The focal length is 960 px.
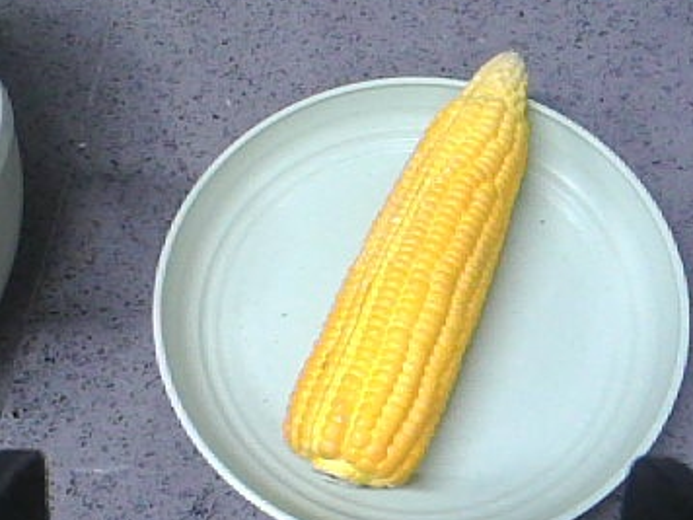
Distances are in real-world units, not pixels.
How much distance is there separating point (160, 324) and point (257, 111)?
124mm

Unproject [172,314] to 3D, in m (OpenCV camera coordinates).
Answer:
(-0.066, 0.021, 0.366)

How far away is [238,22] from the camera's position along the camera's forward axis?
18.26 inches

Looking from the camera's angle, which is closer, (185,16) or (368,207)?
(368,207)

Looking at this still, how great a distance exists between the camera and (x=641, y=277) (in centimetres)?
36.6

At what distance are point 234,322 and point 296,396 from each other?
0.060 metres

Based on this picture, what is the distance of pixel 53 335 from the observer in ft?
1.276

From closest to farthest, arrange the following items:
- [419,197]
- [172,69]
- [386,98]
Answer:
[419,197]
[386,98]
[172,69]

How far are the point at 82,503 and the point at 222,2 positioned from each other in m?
0.245

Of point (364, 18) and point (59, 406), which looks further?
point (364, 18)

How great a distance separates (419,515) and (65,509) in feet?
0.428

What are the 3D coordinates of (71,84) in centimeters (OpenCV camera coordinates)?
(-12.7, -8.1, 44.9)

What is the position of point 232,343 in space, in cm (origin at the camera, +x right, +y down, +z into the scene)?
(-4.4, 3.3, 37.5)

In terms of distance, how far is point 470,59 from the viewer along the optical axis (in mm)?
448

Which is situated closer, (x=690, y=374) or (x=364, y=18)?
(x=690, y=374)

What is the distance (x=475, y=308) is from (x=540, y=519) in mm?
75

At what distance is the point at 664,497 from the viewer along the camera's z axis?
0.106 m

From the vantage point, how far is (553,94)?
43.6cm

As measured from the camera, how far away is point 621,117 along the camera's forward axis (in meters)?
0.429

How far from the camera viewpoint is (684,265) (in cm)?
39.4

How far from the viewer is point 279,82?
446mm

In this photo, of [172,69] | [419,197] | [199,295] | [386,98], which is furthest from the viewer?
[172,69]

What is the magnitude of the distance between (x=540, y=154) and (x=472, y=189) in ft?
0.194
